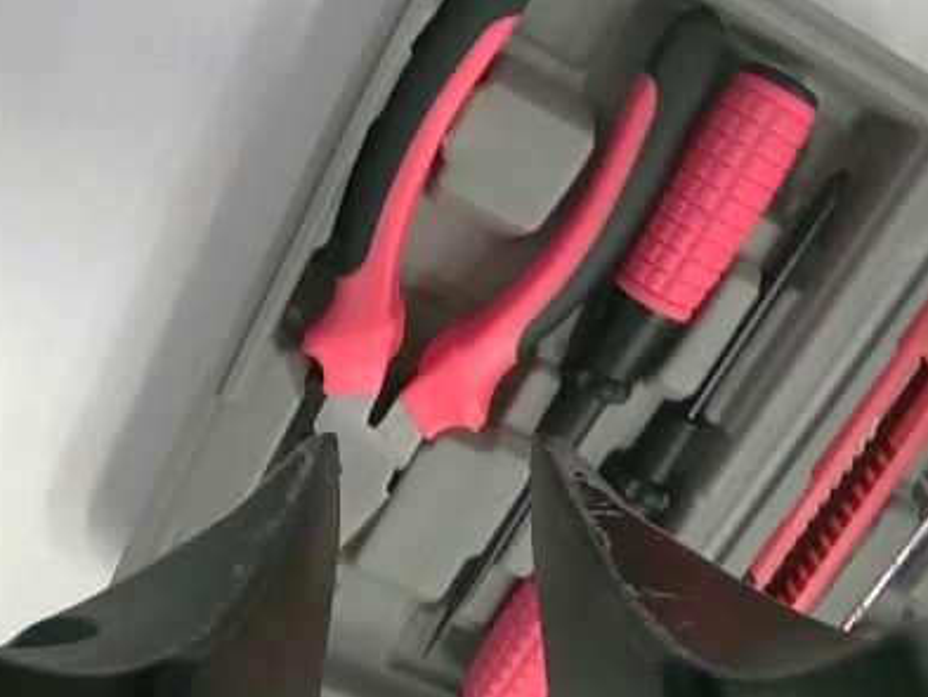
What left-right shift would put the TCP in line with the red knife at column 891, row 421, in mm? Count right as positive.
128

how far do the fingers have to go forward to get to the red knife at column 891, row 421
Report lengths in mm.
58

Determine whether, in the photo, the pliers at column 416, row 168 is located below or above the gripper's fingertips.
above

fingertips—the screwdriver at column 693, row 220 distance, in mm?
109

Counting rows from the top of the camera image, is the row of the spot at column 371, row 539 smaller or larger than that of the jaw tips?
larger

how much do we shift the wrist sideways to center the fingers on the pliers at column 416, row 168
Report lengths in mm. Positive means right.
-4

